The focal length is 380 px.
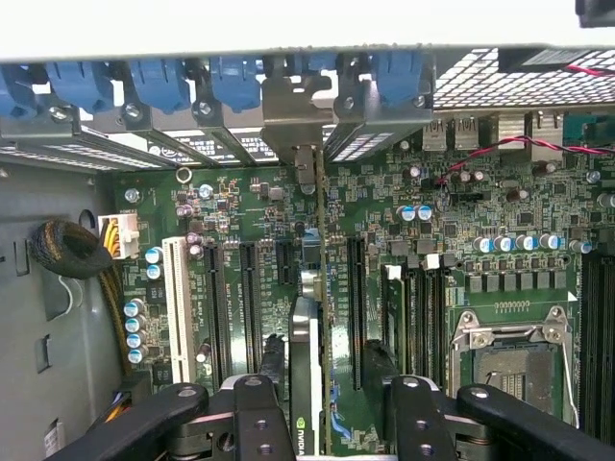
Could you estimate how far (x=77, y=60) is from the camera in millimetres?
68

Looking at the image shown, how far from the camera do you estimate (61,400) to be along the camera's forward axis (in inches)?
6.75

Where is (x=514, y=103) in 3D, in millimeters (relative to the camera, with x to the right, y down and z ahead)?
(98, -62, 177)

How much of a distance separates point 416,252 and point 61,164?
18.5cm

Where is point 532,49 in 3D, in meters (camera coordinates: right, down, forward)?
(0.048, -0.039, 0.079)

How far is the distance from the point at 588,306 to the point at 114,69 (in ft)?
0.894

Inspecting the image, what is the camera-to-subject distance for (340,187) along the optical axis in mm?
219

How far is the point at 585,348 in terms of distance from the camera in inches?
9.13

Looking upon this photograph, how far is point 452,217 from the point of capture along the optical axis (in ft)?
0.729

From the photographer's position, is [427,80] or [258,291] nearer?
[427,80]

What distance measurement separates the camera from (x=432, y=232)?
0.730 feet

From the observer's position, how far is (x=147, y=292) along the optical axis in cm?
21.7

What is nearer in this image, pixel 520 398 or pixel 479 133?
pixel 479 133

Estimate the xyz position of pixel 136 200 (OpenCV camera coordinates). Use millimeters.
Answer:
(-97, -20, 215)

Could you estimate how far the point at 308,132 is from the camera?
0.118 m

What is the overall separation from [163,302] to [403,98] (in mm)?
177

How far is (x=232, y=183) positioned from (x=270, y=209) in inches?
1.04

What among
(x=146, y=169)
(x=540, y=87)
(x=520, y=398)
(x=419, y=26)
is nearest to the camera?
(x=419, y=26)

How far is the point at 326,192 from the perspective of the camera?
0.718ft

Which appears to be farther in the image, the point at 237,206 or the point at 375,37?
the point at 237,206

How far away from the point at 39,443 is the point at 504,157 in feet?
0.873

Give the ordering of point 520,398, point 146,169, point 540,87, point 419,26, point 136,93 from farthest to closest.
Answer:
point 520,398, point 146,169, point 540,87, point 136,93, point 419,26

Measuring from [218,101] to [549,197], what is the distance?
0.681 feet
